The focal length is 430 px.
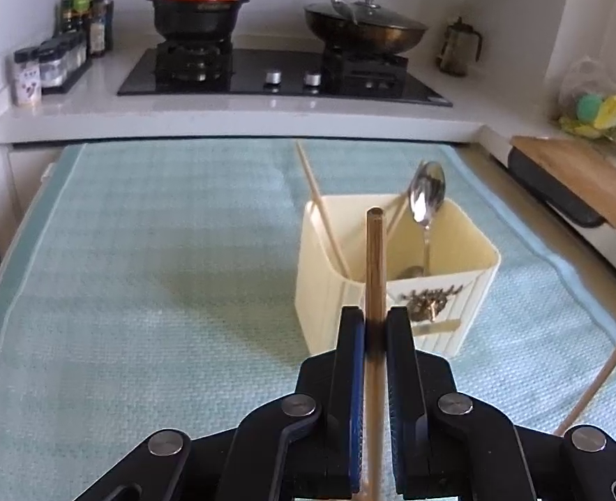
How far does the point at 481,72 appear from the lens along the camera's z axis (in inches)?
46.17

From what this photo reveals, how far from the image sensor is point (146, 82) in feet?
2.693

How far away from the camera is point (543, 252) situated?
58.6 cm

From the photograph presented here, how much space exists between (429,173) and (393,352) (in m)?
0.345

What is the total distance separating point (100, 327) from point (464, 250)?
0.376 metres

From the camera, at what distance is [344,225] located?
0.422 m

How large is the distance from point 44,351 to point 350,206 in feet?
1.132

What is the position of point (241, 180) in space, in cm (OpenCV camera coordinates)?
(-10.6, -10.8, 66.5)

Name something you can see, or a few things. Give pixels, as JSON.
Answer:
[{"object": "cream utensil holder", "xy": [395, 286]}]

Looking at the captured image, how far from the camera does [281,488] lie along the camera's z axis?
6.6cm

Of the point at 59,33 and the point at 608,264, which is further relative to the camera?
the point at 59,33

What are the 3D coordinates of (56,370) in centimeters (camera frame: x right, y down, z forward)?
(-24.4, 11.8, 35.4)

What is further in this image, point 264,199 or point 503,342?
point 264,199

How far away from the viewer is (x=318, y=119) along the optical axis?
78.7cm

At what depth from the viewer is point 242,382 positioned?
382mm

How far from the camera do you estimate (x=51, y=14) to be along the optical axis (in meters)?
0.834

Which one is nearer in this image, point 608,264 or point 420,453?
point 420,453

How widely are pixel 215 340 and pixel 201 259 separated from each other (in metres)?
0.125
